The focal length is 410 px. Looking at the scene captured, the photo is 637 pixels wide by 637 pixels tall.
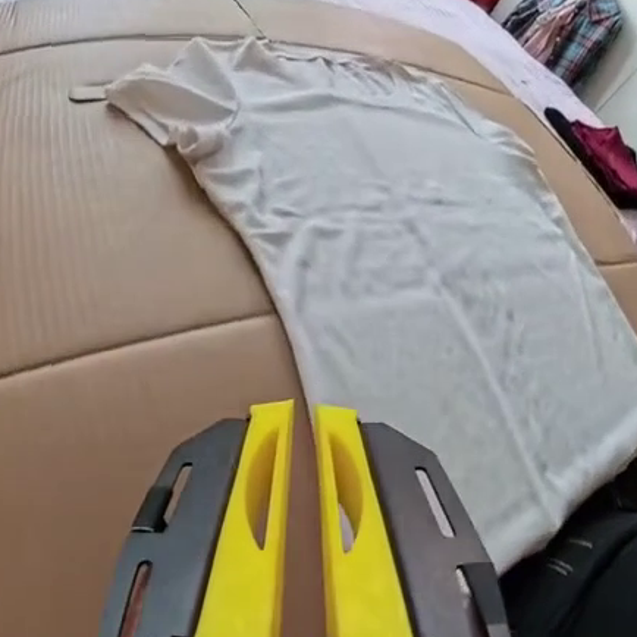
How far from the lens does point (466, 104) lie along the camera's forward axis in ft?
2.395

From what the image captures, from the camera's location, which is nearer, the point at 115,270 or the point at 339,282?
the point at 115,270

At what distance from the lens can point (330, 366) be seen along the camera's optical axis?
0.320m

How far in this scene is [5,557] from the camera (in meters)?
0.171

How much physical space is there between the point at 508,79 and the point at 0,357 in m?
1.378

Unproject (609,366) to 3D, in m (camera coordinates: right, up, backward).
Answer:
(0.397, -0.045, -0.485)

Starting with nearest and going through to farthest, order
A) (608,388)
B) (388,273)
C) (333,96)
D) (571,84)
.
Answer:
(388,273) < (608,388) < (333,96) < (571,84)

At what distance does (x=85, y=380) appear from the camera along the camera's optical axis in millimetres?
249

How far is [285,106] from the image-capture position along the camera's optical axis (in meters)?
0.502

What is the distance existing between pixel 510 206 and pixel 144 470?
1.894 feet

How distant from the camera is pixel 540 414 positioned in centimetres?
38.9

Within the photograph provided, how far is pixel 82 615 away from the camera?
0.172m

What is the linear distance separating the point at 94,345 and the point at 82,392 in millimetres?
36

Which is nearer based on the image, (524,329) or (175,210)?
(175,210)

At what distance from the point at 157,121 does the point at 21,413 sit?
1.093 feet

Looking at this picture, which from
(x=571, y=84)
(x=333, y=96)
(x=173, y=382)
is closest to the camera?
(x=173, y=382)

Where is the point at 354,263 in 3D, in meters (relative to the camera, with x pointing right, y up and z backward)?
(0.033, 0.052, -0.387)

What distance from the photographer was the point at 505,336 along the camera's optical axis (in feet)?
1.377

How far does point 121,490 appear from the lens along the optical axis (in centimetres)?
22.1

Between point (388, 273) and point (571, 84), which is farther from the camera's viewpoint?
point (571, 84)

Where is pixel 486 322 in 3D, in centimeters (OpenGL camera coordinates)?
(17.6, 0.1, -41.8)

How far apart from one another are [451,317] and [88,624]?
39.1 centimetres

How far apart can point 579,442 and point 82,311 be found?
1.631ft
